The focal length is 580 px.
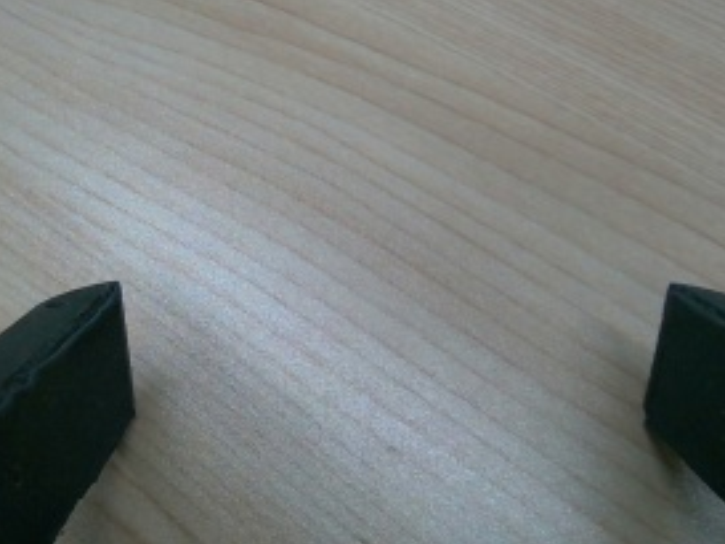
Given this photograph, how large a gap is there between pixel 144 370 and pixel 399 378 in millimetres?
45

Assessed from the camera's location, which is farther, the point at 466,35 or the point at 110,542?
the point at 466,35

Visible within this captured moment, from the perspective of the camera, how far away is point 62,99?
0.129m

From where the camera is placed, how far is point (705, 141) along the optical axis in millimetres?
128

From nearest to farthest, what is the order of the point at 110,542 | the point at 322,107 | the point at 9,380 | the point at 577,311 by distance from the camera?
the point at 9,380 → the point at 110,542 → the point at 577,311 → the point at 322,107

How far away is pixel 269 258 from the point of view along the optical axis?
0.367ft

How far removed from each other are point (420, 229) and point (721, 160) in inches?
2.65

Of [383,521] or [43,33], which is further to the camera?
[43,33]

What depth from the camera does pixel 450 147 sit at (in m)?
0.125

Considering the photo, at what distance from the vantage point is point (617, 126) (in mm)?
129

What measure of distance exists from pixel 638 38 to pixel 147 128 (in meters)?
0.118

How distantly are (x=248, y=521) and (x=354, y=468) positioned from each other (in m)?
0.019

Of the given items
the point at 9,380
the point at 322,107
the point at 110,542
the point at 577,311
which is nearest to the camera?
the point at 9,380

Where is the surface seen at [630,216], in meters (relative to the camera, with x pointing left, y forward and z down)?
(-0.054, 0.119, -0.011)

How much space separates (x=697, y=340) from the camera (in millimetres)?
77

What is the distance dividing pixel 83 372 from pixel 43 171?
0.068 meters

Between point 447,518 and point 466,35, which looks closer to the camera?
point 447,518

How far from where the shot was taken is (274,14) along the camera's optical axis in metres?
0.143

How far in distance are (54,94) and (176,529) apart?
10.0 cm

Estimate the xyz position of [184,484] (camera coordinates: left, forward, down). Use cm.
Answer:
(2.9, 9.3, 3.5)

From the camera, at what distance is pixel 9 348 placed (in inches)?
2.54

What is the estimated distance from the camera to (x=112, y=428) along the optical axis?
7.9 cm

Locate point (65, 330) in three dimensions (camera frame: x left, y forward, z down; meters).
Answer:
(0.036, 0.069, 0.007)
